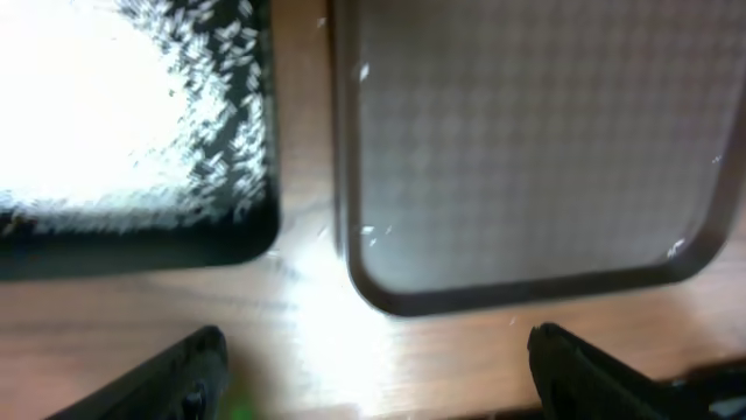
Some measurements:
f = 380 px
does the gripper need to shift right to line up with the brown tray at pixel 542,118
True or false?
true
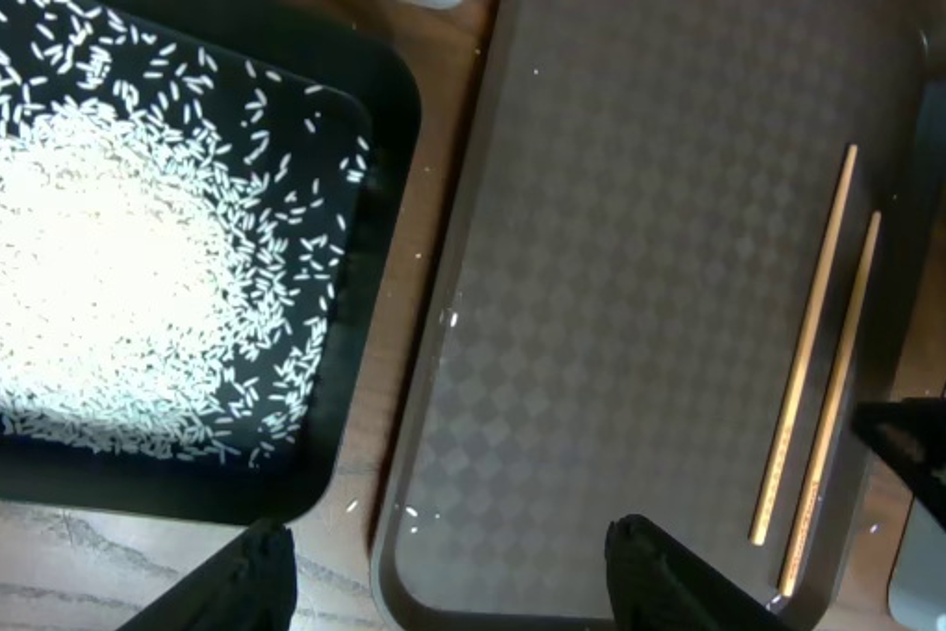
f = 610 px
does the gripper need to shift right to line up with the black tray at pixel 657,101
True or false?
true
